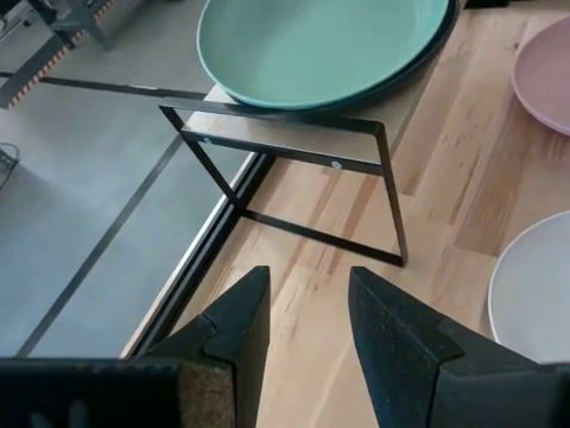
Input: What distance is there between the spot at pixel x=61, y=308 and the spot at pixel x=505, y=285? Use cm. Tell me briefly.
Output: Best guess: 187.1cm.
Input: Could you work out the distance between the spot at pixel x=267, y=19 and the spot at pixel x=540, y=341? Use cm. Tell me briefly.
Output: About 35.7cm, straight-line.
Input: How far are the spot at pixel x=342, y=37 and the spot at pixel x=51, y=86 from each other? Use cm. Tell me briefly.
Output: approx 347.5cm
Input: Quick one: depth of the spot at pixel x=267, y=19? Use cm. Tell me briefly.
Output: About 35.8cm.
